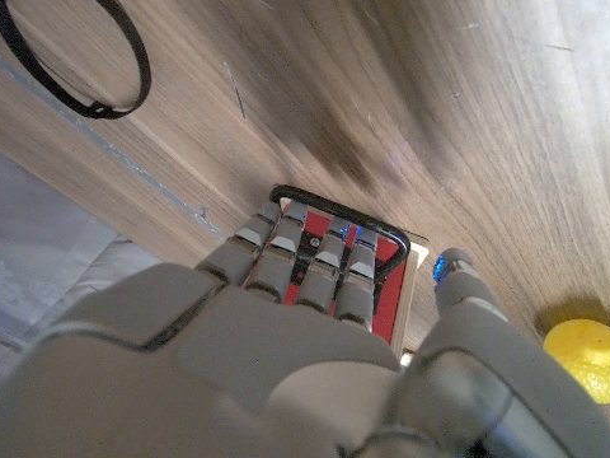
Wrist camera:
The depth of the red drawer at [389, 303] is 20.9 cm.
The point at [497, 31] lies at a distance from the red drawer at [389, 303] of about 16.1 cm.
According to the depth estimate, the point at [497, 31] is 12.2 cm from the camera.
